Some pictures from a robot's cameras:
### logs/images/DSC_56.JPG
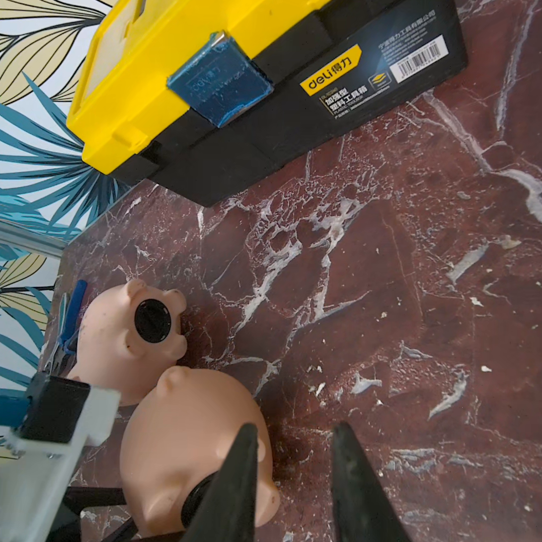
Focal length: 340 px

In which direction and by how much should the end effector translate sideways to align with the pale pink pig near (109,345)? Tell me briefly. 18 cm left, approximately.
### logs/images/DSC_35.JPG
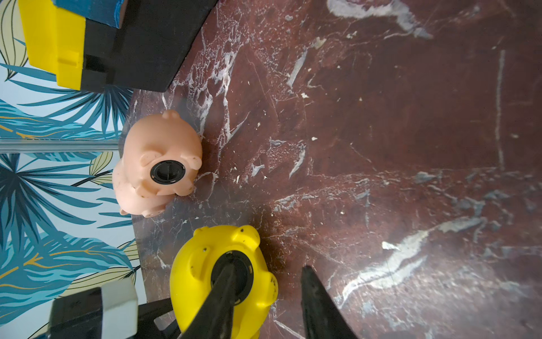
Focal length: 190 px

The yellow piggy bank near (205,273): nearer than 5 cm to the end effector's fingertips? No
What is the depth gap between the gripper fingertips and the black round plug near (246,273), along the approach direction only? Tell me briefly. It's 6 cm.
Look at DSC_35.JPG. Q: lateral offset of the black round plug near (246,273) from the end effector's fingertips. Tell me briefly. It comes to 2 cm left.
